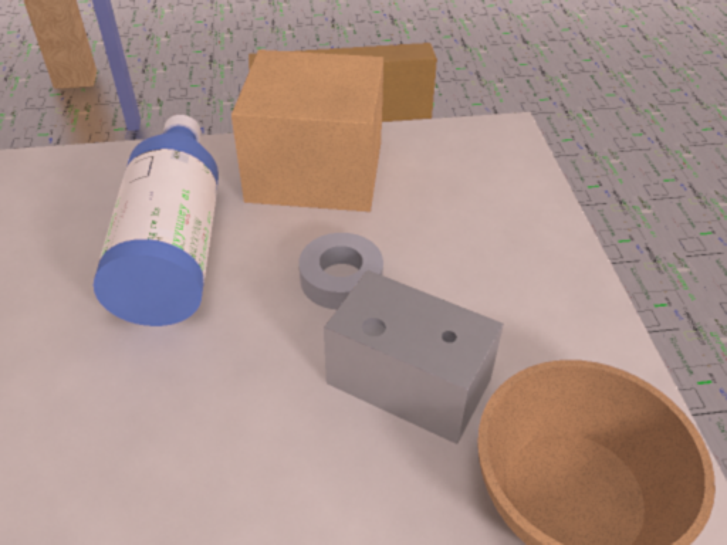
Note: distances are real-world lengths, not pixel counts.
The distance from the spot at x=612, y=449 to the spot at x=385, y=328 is 0.155 metres.
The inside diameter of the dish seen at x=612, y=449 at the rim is 0.113 metres.
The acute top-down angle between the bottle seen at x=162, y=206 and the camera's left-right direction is 87°.
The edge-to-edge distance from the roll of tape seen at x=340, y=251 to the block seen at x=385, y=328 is 0.019 metres.
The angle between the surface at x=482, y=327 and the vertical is 90°.
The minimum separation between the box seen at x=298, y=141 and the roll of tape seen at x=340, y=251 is 0.047 metres.
